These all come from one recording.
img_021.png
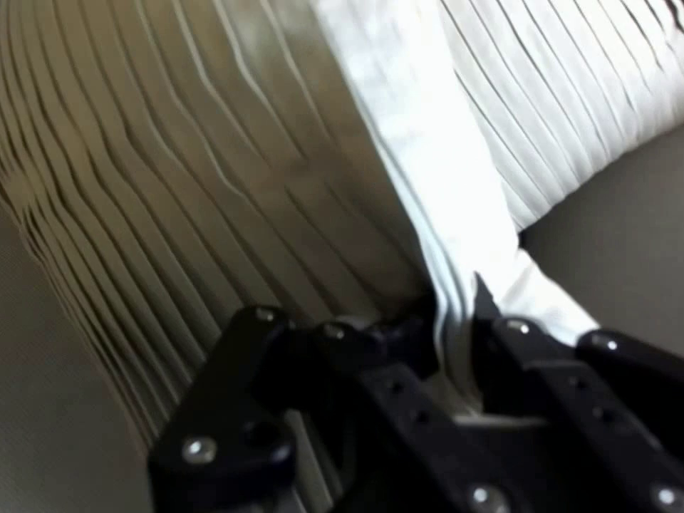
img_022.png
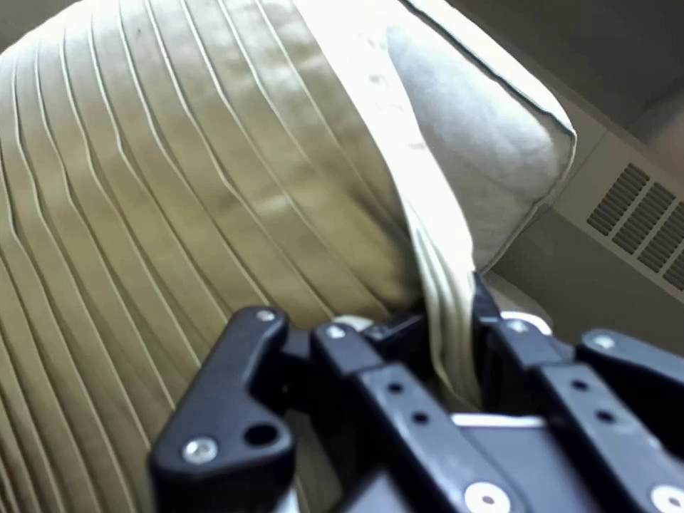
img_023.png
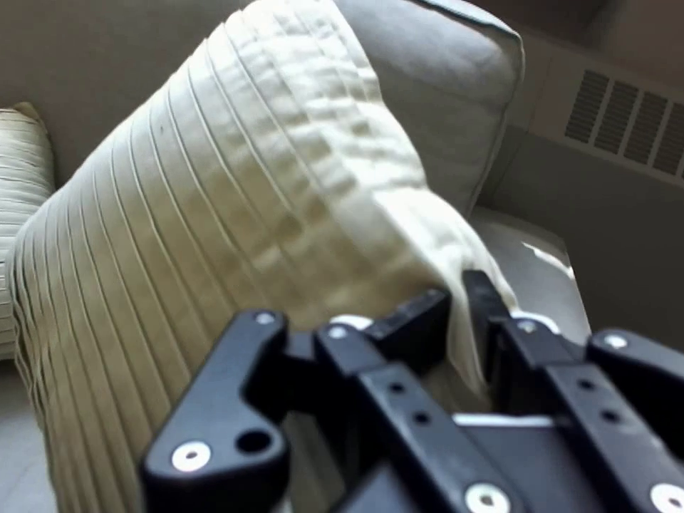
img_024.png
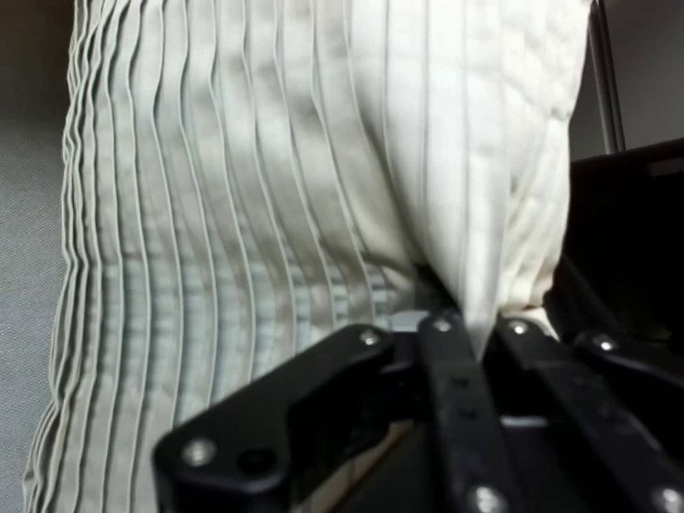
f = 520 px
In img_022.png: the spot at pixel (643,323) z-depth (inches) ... 34
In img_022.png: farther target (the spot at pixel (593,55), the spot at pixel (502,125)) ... spot at pixel (593,55)
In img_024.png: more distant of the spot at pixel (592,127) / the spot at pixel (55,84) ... spot at pixel (592,127)
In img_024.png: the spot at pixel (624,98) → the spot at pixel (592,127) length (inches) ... 3
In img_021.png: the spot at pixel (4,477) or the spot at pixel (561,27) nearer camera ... spot at pixel (561,27)
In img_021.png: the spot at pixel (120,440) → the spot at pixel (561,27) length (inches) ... 15
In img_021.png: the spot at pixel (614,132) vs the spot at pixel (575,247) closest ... spot at pixel (614,132)
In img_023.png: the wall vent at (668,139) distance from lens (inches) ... 32
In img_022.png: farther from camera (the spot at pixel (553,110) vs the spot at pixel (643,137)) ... spot at pixel (643,137)
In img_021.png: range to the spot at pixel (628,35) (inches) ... 12
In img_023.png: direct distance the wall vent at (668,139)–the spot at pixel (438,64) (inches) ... 19
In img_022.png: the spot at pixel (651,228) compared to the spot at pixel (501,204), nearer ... spot at pixel (501,204)
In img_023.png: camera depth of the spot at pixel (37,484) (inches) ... 18
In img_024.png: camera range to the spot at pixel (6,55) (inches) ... 13
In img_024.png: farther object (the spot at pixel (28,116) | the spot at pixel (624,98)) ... spot at pixel (624,98)
